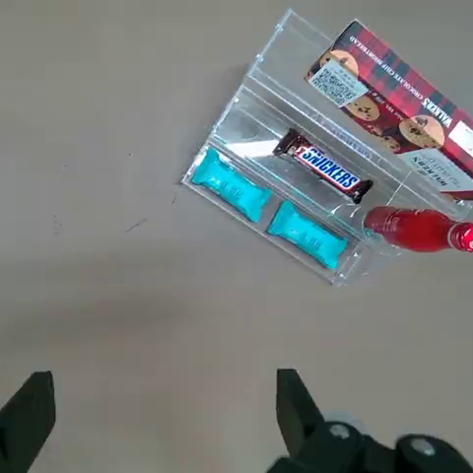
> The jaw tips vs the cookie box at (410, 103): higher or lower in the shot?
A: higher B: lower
B
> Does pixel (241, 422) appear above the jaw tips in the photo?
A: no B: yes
A
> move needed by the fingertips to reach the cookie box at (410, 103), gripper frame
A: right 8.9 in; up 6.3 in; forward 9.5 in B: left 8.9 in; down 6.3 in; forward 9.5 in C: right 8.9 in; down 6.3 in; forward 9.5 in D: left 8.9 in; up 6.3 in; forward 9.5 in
A
